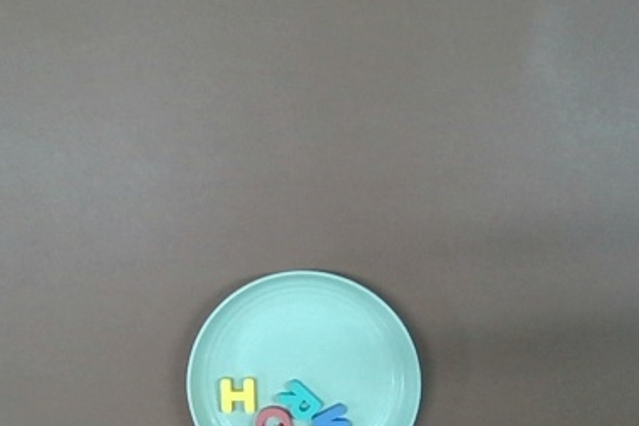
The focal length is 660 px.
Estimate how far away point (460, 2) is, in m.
0.53
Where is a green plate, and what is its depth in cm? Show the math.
Position in the image: (310, 325)
Edge pixels: (186, 383), (421, 383)
Apparent size = 421 - 186 = 235 px
Real size ≈ 20.0 cm
Distance = focal length × real size / apparent size = 660 × 20.0 / 235 = 56.2 cm
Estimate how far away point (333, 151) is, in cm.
55.2
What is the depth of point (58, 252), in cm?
57.2
